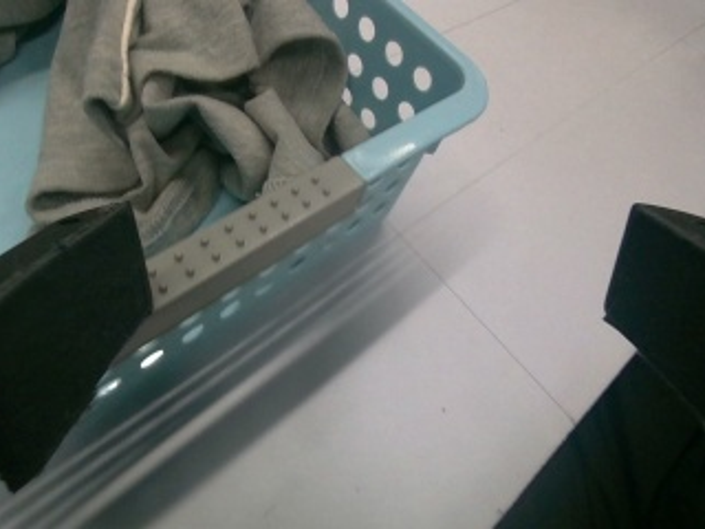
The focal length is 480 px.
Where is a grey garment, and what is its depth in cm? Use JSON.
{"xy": [197, 82], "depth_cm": 18.9}
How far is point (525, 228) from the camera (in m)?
0.234
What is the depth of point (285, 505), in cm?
15.6
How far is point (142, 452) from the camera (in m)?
0.155
